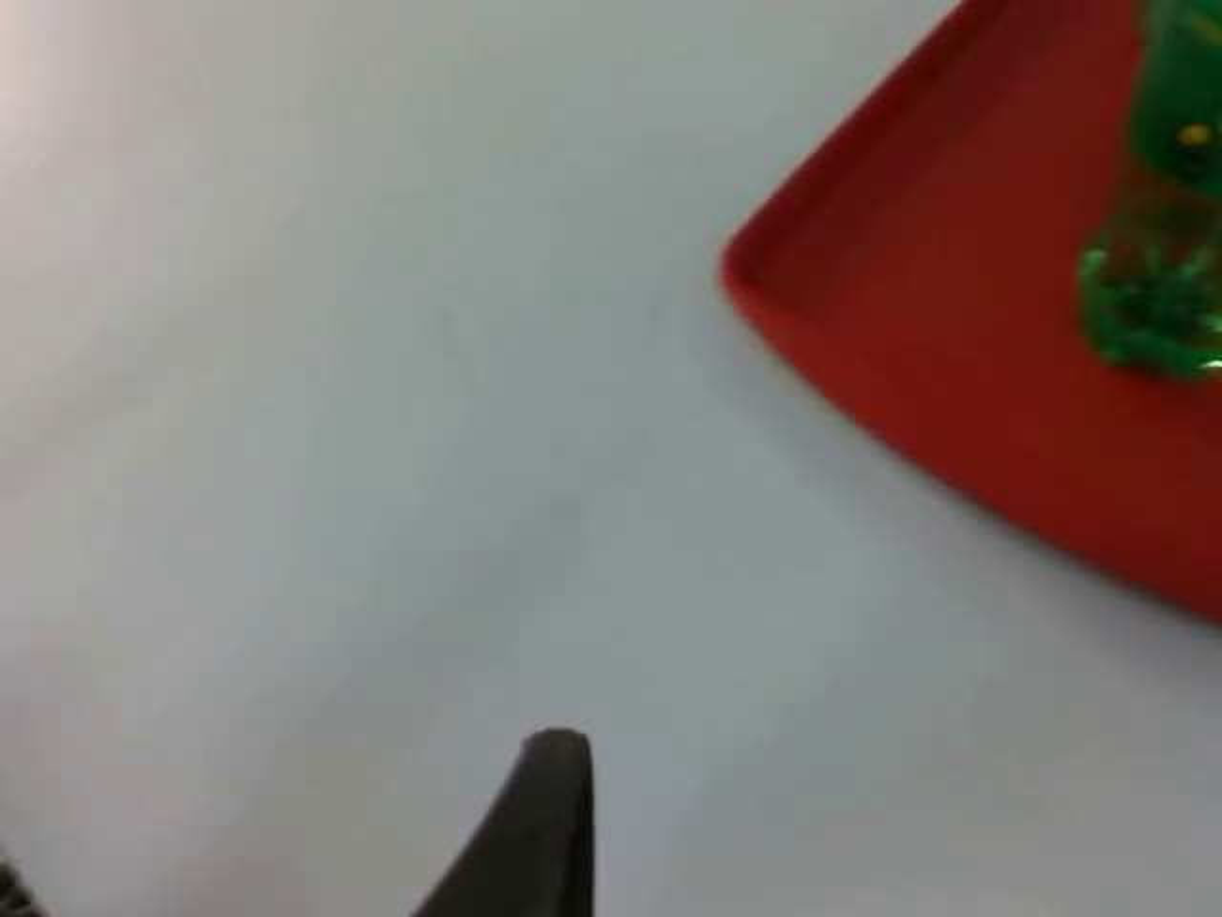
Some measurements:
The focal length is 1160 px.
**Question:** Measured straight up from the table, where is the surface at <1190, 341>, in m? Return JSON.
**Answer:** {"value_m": 0.019}

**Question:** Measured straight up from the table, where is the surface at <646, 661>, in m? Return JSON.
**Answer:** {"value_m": 0.000}

